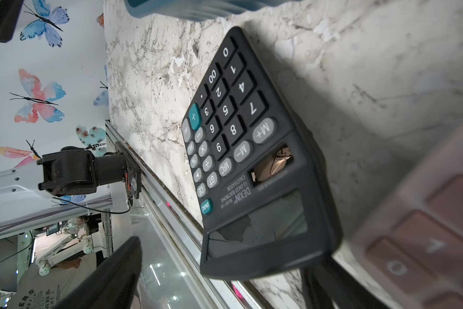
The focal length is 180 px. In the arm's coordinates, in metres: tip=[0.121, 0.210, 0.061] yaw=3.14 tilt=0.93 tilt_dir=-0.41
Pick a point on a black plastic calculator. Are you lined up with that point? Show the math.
Black plastic calculator: at (273, 228)
Going straight down, the gripper lands at: (245, 231)
Error right in the picture ≈ 0.018 m
Error up in the picture ≈ 0.011 m
Picture right, in the arm's axes = (cos(yaw), sin(yaw)) = (cos(3.14), sin(3.14)) = (-1.000, 0.002)
Picture up, in the arm's axes = (-sin(yaw), cos(yaw)) = (-0.002, -1.000)
Move = error right * picture right + error up * picture up = 0.018 * (-1.000, 0.002) + 0.011 * (-0.002, -1.000) = (-0.018, -0.011) m
Target = tip + move = (0.121, 0.210) + (-0.018, -0.011) = (0.103, 0.199) m
Length of the move = sqrt((-0.018)^2 + (-0.011)^2) = 0.021 m
Lined up (within 0.02 m)? 0.021 >= 0.02, so no
